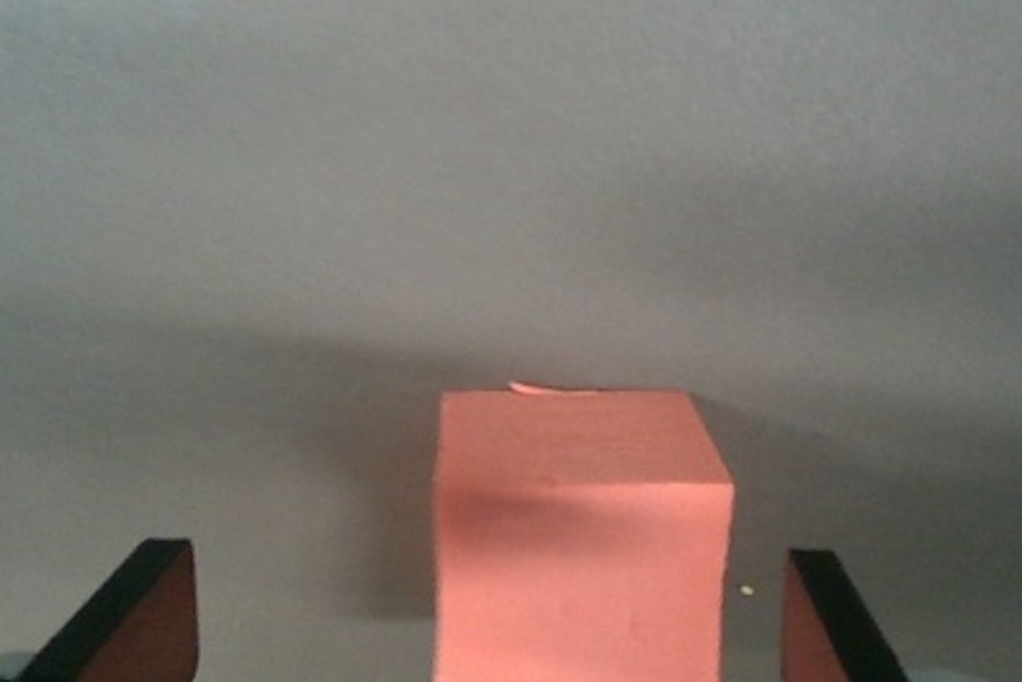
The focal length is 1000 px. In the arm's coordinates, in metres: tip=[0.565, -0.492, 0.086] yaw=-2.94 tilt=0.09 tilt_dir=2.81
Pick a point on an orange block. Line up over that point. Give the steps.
Orange block: pixel (583, 500)
Where the gripper would land: (488, 524)
Offset right in the picture: about 0.018 m
Offset up in the picture: about 0.004 m
Picture right, in the arm's axes = (cos(yaw), sin(yaw)) = (cos(-2.94), sin(-2.94)) = (-0.980, -0.200)
Picture up, in the arm's axes = (-sin(yaw), cos(yaw)) = (0.200, -0.980)
Move = offset right * picture right + offset up * picture up = 0.018 * (-0.980, -0.200) + 0.004 * (0.200, -0.980) = (-0.017, -0.008) m
New position = tip + move = (0.565, -0.492) + (-0.017, -0.008) = (0.548, -0.500) m
Distance to move = sqrt((-0.017)^2 + (-0.008)^2) = 0.019 m
Lined up before the move (within 0.02 m)? 0.019 < 0.02, so yes
